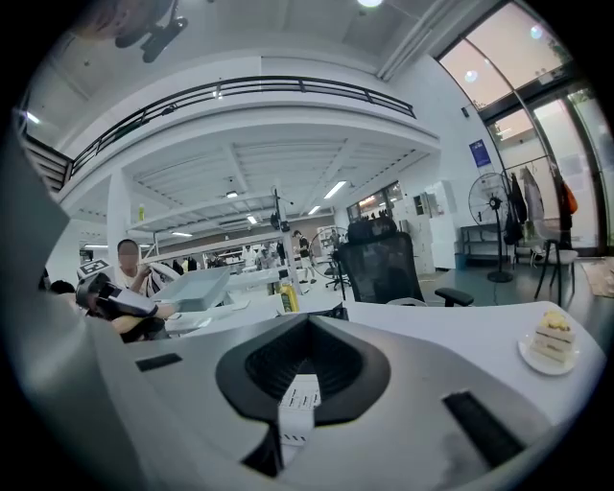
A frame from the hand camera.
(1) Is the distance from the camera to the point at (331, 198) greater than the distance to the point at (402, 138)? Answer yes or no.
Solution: Yes.
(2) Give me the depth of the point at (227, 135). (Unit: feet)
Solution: 4.5 ft.
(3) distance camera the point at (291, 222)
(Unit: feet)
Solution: 15.4 ft.
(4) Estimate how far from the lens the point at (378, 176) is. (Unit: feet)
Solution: 13.2 ft.
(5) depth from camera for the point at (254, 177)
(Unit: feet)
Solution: 10.0 ft.
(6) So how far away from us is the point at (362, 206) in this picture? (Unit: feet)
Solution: 15.4 ft.
